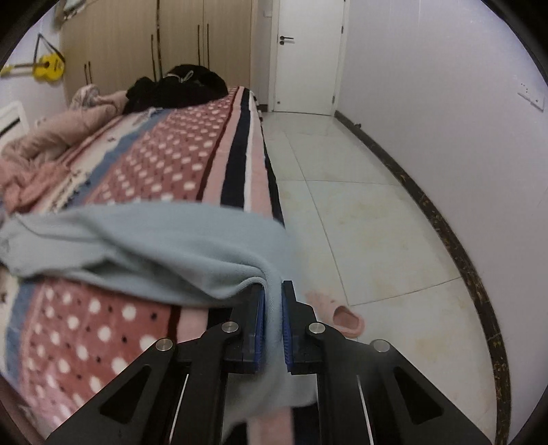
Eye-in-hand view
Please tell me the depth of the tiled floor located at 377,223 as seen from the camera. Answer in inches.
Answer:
41.0
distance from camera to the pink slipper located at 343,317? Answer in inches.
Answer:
25.3
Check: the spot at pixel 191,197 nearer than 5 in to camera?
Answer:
No
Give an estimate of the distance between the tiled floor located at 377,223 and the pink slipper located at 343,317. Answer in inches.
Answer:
24.5
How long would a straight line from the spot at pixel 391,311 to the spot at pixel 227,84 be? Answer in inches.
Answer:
80.5
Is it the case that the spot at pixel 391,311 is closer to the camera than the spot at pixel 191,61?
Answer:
Yes
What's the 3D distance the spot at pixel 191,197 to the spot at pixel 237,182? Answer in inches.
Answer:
3.0
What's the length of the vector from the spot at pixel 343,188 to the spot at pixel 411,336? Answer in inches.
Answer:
36.6
